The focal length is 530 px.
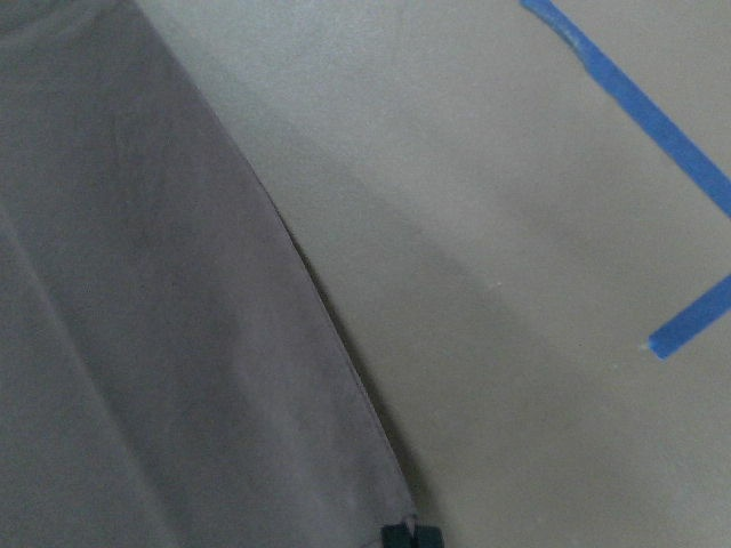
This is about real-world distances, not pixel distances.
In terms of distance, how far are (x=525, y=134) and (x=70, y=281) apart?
23.1 centimetres

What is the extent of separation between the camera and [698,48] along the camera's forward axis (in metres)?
0.225

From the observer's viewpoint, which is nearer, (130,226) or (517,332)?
(517,332)

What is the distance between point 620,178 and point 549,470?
128 millimetres

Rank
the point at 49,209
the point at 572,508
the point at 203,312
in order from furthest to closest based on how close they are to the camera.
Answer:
1. the point at 49,209
2. the point at 203,312
3. the point at 572,508

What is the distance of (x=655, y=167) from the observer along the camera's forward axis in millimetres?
224

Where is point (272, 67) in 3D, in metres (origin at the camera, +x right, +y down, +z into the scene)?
(-0.046, -0.100, 0.258)

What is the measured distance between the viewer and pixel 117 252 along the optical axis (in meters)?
0.263

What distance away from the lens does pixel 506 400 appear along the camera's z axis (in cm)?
22.8

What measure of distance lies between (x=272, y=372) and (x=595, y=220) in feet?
0.513

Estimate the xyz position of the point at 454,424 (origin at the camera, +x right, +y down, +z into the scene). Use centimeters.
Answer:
(3.8, 6.7, 23.2)

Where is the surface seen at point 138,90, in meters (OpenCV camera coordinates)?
(-0.117, -0.093, 0.271)

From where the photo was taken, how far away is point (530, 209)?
23.3 cm

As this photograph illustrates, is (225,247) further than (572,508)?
Yes

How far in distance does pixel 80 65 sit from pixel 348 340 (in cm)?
20.3

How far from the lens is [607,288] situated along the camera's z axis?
224mm

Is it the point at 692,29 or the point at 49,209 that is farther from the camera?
the point at 49,209

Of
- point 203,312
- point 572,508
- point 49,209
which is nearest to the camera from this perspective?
point 572,508

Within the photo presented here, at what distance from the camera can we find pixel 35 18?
0.926 ft

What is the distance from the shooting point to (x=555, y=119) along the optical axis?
0.768ft

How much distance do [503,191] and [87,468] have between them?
0.236 metres

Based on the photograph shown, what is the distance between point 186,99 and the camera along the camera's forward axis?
0.266 m

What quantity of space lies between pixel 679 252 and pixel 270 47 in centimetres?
20.9
